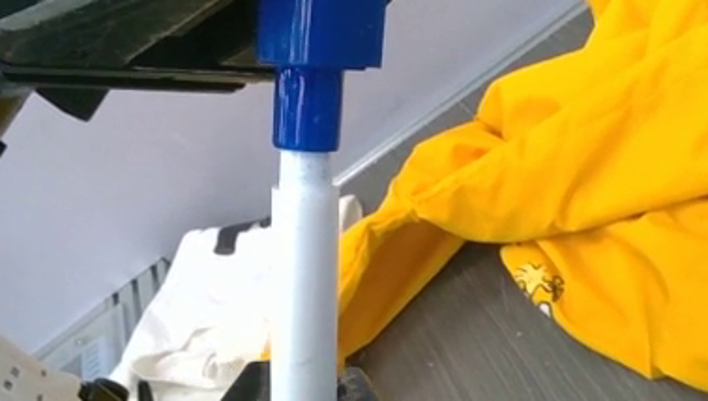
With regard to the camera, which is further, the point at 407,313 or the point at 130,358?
the point at 130,358

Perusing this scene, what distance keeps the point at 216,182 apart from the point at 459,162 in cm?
36.5

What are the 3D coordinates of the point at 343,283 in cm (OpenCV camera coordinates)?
(-0.8, 6.4, 60.9)

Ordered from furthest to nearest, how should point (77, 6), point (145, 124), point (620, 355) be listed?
1. point (145, 124)
2. point (620, 355)
3. point (77, 6)

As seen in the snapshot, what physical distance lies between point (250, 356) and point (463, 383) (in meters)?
0.20

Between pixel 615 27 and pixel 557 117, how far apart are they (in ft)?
0.36

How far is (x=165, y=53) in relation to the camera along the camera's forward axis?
0.13 meters

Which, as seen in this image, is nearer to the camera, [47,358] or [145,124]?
[145,124]

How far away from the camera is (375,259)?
2.074 ft

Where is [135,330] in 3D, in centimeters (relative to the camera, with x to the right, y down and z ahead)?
(-22.5, 13.4, 81.5)

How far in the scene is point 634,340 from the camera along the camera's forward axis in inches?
20.89

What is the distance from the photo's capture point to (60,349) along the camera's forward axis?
0.94m

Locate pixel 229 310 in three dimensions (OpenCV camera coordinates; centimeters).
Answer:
(-12.2, 10.7, 77.7)

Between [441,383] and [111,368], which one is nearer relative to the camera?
[441,383]

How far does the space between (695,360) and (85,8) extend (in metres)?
0.45

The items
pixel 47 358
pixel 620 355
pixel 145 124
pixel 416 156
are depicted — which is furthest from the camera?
pixel 47 358

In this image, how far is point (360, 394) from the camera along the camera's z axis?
0.12 meters

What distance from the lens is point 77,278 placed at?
92.9cm

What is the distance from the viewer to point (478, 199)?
0.59 m

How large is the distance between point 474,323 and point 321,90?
21.61 inches

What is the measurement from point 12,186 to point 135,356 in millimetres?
232

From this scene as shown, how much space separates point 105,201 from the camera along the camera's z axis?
88.7 cm

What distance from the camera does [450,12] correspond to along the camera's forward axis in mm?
883
